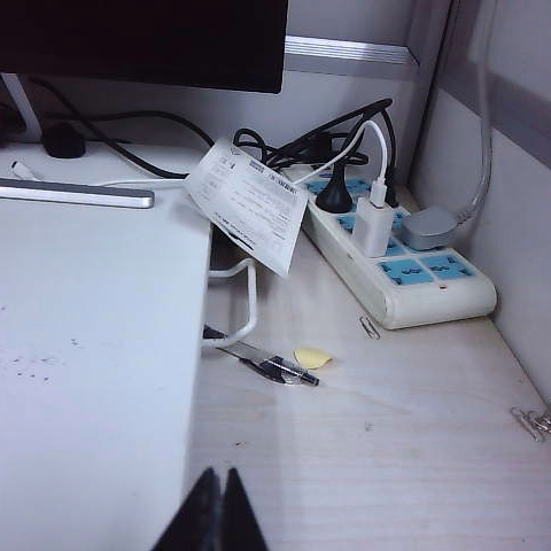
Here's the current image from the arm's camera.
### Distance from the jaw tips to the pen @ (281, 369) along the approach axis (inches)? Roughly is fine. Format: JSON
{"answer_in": 8}

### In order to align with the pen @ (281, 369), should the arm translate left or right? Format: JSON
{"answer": "right"}

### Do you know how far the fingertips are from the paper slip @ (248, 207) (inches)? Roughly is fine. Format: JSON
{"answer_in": 14}

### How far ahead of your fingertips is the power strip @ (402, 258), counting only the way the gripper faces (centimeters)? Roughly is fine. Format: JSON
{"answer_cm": 32}

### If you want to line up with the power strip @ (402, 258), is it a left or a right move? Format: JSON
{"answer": "right"}

